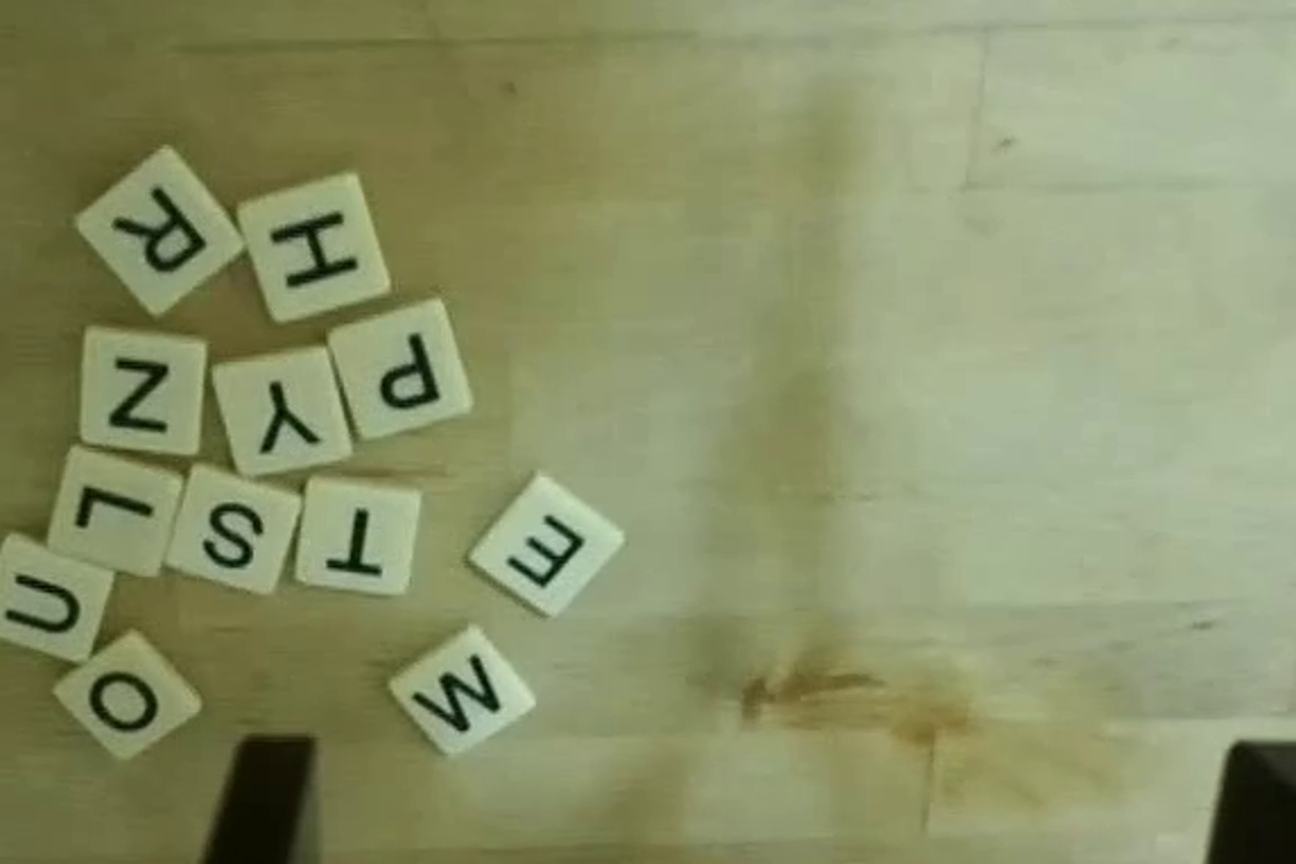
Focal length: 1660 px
1. Checking: how far is the pale wooden tabletop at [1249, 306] from my camera right now? Roughly is fine.
That's 25 centimetres.
2. Would a ruler show one of the letter tiles as wider than 4 centimetres? (yes/no)
No.
